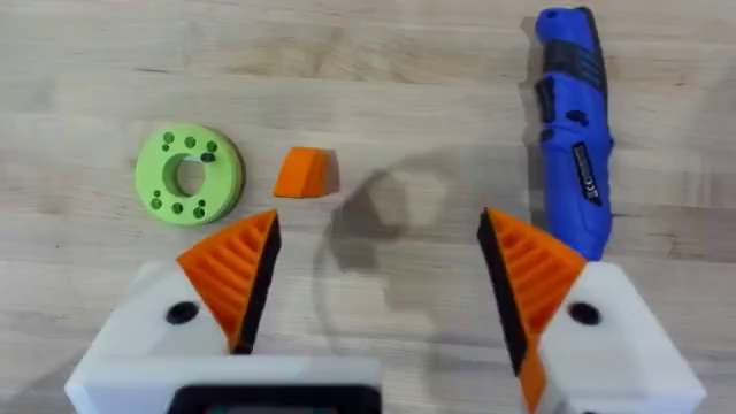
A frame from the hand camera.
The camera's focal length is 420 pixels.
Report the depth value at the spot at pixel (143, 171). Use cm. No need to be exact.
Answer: 36
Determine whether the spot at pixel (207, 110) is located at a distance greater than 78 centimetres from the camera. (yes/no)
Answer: No
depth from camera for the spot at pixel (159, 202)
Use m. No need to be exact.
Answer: 0.37
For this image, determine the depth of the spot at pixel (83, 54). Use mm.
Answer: 383
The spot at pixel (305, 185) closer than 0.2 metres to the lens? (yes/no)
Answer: No
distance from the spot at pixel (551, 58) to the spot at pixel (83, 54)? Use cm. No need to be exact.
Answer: 41
